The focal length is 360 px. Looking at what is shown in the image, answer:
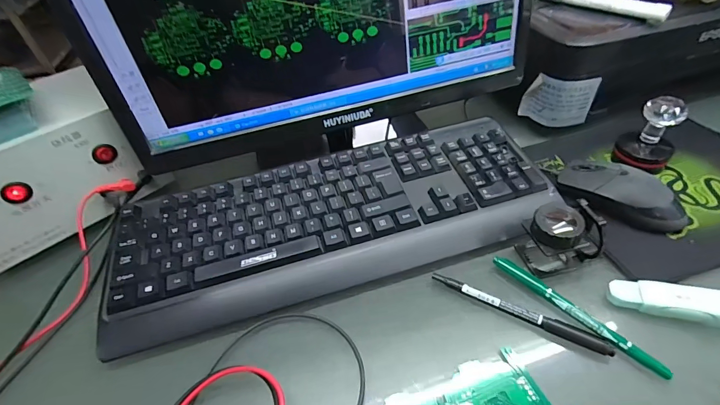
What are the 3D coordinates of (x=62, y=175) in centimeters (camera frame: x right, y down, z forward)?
(-29.9, -2.7, 36.1)

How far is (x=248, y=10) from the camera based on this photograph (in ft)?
1.060

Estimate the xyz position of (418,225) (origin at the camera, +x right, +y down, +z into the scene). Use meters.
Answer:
(0.057, 0.022, 0.348)

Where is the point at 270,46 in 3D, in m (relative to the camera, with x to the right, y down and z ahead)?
(-0.086, -0.149, 0.343)

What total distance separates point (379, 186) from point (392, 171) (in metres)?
0.025

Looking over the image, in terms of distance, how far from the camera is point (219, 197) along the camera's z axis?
37.3cm

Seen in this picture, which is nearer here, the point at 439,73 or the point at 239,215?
the point at 239,215

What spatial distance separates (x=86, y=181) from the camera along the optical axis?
0.378 m

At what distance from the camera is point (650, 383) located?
254mm

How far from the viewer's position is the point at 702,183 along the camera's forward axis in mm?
383

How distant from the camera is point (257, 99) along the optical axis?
78.3 cm

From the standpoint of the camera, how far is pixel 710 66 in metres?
0.458

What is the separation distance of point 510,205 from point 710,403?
0.195 meters

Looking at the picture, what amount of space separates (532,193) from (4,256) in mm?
538

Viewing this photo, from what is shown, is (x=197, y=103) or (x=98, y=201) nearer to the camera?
(x=98, y=201)

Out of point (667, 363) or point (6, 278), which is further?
point (6, 278)

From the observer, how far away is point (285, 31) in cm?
34.1

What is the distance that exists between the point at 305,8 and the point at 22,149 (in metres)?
0.290

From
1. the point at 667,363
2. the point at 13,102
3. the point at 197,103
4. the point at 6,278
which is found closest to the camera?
the point at 667,363

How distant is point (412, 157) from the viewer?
1.301 ft

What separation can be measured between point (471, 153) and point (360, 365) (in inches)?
9.73

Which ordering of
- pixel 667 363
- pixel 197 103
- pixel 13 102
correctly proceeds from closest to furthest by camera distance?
pixel 667 363 → pixel 13 102 → pixel 197 103

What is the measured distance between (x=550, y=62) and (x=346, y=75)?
16.61 inches
